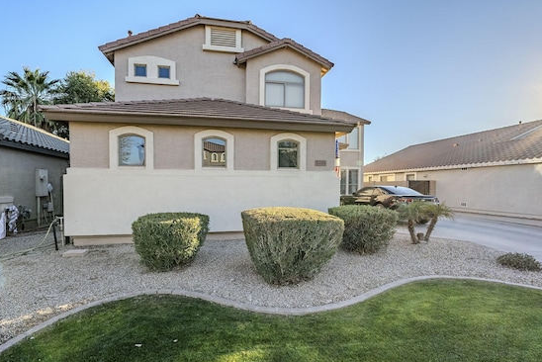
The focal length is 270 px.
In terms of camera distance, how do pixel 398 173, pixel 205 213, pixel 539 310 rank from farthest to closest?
pixel 398 173 → pixel 205 213 → pixel 539 310

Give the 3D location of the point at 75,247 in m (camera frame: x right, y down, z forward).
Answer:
(-5.84, 1.99, 8.01)

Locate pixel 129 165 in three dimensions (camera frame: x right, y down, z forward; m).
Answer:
(-4.39, -0.48, 8.37)

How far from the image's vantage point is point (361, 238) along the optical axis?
7055 mm

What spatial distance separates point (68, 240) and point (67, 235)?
0.65 m

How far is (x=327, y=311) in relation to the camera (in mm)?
4313

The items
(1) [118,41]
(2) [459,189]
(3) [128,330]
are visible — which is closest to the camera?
(3) [128,330]

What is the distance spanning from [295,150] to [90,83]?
25.3 meters

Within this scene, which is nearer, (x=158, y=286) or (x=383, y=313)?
(x=383, y=313)

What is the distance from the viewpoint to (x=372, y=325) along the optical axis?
12.5ft

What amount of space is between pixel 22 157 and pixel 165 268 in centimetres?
1014

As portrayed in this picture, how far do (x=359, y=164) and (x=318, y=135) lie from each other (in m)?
12.5

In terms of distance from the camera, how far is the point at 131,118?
800 centimetres

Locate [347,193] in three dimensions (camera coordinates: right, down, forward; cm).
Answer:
(592, 95, 2121)

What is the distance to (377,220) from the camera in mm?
7038

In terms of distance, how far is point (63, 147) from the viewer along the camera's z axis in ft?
49.1

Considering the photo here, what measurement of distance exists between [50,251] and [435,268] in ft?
33.7

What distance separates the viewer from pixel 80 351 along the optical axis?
315 centimetres

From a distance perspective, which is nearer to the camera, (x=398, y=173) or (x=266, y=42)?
(x=266, y=42)

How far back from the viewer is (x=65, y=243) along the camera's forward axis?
8375 millimetres

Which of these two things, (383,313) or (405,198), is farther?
(405,198)

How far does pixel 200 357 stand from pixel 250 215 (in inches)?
122

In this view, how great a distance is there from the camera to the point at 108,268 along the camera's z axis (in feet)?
20.4
